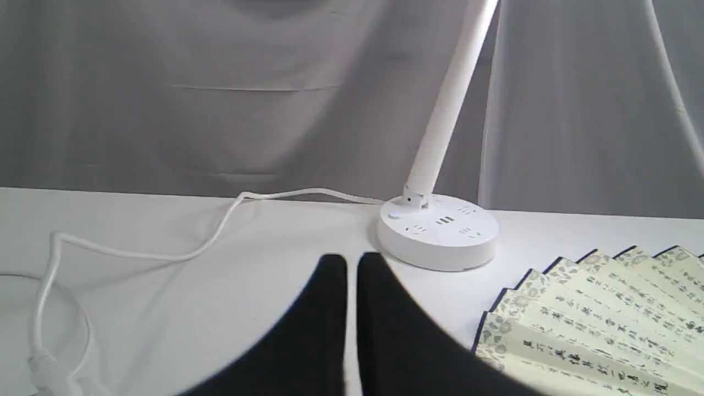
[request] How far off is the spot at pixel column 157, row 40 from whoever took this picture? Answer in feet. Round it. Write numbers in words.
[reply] Five feet
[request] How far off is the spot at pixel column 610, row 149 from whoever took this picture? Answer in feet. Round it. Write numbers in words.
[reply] Five feet
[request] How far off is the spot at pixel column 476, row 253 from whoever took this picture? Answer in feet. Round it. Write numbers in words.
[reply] Two feet
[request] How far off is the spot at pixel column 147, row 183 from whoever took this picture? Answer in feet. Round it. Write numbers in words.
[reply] Five feet
